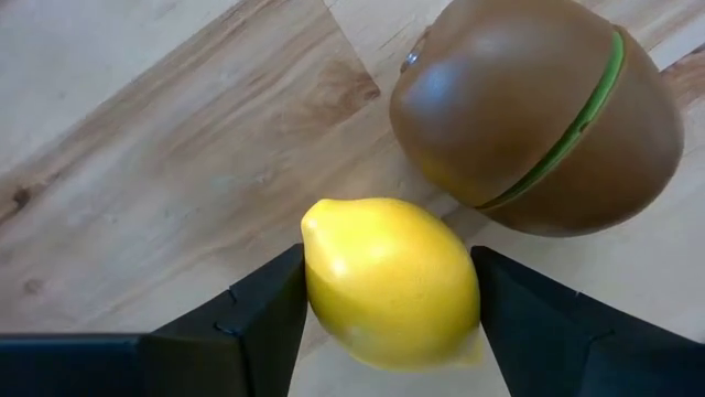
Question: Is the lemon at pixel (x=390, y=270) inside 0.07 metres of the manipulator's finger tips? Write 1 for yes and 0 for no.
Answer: 1

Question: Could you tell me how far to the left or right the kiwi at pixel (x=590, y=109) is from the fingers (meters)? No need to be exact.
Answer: The side-to-side move that centers the gripper on the kiwi at pixel (x=590, y=109) is 0.04 metres right.

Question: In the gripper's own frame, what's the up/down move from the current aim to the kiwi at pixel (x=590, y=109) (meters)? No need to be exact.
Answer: The up/down offset of the kiwi at pixel (x=590, y=109) from the tool axis, in the gripper frame, is 0.05 metres up.

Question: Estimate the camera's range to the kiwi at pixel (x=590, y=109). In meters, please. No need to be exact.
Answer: The kiwi at pixel (x=590, y=109) has a depth from the camera of 0.07 metres.

